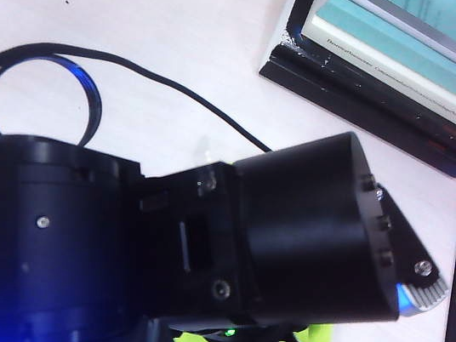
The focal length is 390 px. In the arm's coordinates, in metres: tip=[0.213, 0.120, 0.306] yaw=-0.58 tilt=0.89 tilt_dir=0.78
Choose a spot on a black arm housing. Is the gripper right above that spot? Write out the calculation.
Black arm housing: at (166, 241)
Where the gripper would land: (141, 317)
Offset right in the image ≈ 0.005 m
Offset up in the image ≈ 0.023 m
Image right, in the arm's axes = (cos(yaw), sin(yaw)) = (cos(-0.58), sin(-0.58)) = (0.836, -0.548)
Image up, in the arm's axes = (-sin(yaw), cos(yaw)) = (0.548, 0.836)
Move = offset right × image right + offset up × image up = 0.005 × (0.836, -0.548) + 0.023 × (0.548, 0.836) = (0.017, 0.016) m
Target = tip + move = (0.213, 0.120) + (0.017, 0.016) = (0.230, 0.136) m
Distance to move = √(0.017² + 0.016²) = 0.023 m
Lined up (within 0.02 m)? 0.023 ≥ 0.02, so no
